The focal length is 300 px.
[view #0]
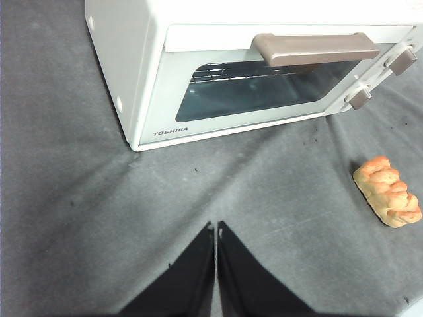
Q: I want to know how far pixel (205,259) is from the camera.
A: Around 8.8cm
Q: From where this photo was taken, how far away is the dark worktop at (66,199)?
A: Around 31.6cm
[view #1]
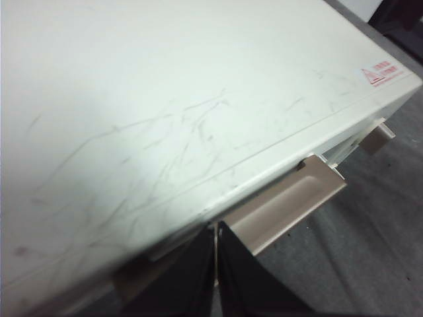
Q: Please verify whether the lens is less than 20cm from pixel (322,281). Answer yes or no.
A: No
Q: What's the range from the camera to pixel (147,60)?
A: Around 17.8cm
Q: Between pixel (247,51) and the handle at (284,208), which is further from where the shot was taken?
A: Pixel (247,51)
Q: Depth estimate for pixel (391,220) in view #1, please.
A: Around 43.6cm
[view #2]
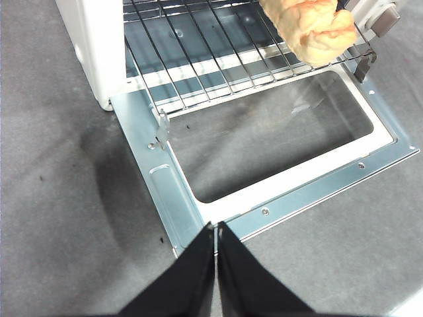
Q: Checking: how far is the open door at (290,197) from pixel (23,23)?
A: Around 34.2cm
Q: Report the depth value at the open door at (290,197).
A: Around 27.5cm
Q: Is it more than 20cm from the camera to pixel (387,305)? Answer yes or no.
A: Yes
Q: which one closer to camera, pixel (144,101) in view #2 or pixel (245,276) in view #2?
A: Pixel (245,276) in view #2
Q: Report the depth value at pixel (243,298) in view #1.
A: Around 7.0cm
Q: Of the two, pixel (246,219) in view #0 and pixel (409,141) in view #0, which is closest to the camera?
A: Pixel (246,219) in view #0
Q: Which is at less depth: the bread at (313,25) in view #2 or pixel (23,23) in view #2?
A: The bread at (313,25) in view #2
